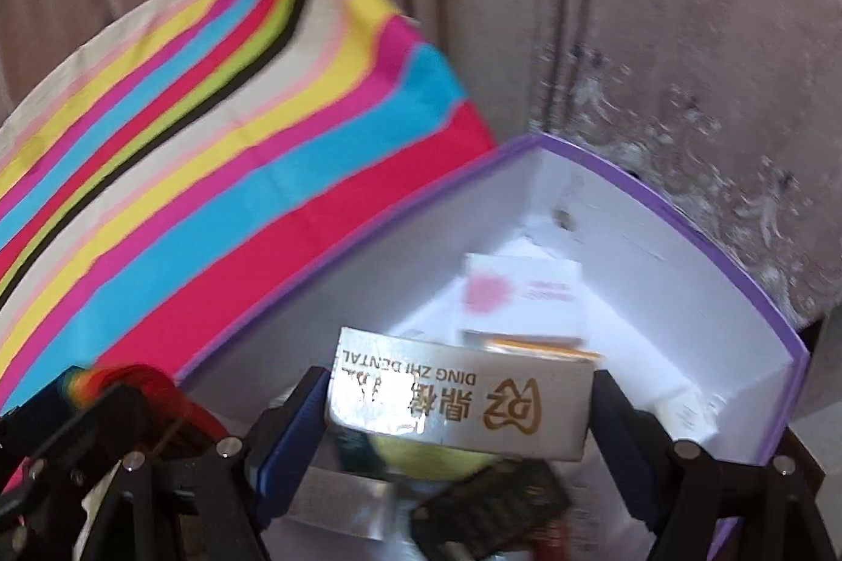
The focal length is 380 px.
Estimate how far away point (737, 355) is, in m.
0.21
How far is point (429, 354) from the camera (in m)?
0.11
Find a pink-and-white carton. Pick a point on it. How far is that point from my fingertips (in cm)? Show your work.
Where the fingertips would meet: pixel (462, 373), depth ≈ 12.9 cm
Pink-and-white carton: pixel (522, 293), depth ≈ 27.1 cm
Ahead = object depth − fingertip depth = 27.1 − 12.9 = 14.2 cm
Right of the fingertips ≈ 4.5 cm
Down from the fingertips ≈ -2.0 cm
Straight-line distance = √(ahead² + right² + down²) = √(14.2² + 4.5² + (-2.0)²) = 15.0 cm
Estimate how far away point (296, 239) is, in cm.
21.6
